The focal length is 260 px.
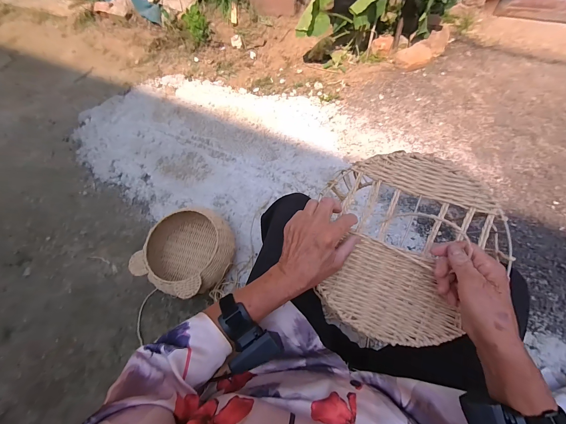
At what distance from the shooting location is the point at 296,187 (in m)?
1.118

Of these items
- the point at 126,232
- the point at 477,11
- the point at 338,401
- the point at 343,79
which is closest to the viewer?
the point at 338,401

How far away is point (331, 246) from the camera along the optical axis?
1.155 ft

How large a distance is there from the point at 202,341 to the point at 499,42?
8.066 ft

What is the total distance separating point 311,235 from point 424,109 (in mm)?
1374

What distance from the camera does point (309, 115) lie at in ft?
4.525

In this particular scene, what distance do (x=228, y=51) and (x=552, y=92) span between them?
6.551 ft

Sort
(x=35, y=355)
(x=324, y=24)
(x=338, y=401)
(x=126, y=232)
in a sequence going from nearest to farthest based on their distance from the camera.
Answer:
(x=338, y=401), (x=35, y=355), (x=126, y=232), (x=324, y=24)

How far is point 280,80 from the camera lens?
5.079 feet

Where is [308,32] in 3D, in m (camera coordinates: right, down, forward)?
(0.129, -0.918, 1.341)

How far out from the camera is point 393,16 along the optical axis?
1.826m

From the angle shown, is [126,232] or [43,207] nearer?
[126,232]

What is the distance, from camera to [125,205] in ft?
3.640

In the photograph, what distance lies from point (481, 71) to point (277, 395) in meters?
2.061

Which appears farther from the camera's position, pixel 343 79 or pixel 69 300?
pixel 343 79

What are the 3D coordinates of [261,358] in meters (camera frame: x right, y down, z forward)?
(-0.028, 0.194, 0.346)

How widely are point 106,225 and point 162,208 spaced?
0.229 m

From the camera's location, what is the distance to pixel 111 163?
122.8cm

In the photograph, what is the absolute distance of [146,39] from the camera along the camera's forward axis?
1.893 m

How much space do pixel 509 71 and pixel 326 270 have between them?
1.991m

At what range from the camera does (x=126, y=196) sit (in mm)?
1131

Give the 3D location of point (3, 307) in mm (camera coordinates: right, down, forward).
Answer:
(-944, 323, 886)

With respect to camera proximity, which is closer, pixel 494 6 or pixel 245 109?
pixel 245 109
